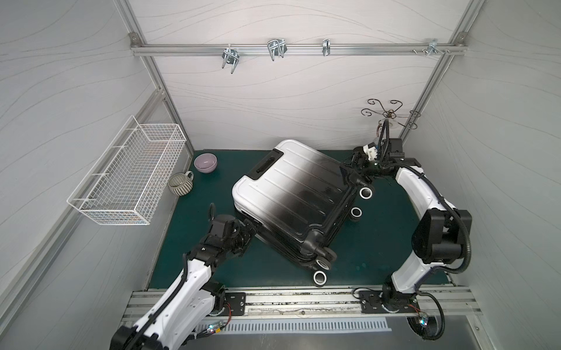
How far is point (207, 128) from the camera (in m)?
1.135
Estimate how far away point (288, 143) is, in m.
0.962
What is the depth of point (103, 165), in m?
0.641
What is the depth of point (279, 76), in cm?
94.1
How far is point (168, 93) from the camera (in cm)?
96.9
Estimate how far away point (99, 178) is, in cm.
60.7
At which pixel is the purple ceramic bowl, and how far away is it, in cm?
(205, 162), 114.2 cm
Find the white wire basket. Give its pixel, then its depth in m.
(125, 184), 0.696 m
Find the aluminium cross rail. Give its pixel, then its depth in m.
(136, 50), 0.784 m
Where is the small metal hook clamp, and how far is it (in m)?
(326, 50), 0.796 m
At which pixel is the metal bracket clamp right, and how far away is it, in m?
(433, 47), 0.783 m
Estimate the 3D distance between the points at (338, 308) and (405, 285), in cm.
25.5
